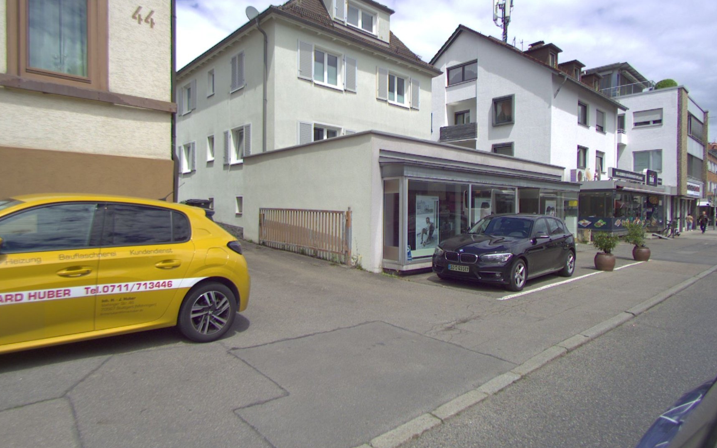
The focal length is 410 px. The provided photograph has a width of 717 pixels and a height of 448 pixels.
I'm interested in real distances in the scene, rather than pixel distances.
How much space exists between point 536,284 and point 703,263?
814 cm

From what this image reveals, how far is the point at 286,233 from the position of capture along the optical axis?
1173 cm

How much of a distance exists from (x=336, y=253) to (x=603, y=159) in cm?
2666

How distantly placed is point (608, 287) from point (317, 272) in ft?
19.2

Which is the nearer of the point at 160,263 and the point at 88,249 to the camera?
the point at 88,249

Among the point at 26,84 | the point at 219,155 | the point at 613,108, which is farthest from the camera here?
the point at 613,108

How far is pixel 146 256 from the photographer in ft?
12.5

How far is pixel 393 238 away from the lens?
10494mm

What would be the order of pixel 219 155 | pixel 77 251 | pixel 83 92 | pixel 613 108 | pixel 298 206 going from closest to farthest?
pixel 77 251 → pixel 83 92 → pixel 298 206 → pixel 219 155 → pixel 613 108

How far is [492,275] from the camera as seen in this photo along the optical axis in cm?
774

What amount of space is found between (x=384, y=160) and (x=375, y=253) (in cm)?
203

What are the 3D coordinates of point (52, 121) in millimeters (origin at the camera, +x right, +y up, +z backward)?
(-3972, 1273, -5160)

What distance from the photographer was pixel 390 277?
8.65 m

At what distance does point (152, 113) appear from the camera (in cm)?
599

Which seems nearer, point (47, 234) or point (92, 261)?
point (92, 261)

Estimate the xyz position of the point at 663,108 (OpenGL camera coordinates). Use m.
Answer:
(23.75, 8.64, -32.93)

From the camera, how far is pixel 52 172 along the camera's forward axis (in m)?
5.15

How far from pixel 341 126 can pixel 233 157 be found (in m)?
4.63

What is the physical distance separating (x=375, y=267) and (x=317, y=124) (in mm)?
7994

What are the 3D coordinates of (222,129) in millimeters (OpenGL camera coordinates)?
(-5756, 3855, -17106)

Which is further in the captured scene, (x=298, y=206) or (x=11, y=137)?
(x=298, y=206)

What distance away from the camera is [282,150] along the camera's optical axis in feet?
38.9

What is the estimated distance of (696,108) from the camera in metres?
35.5
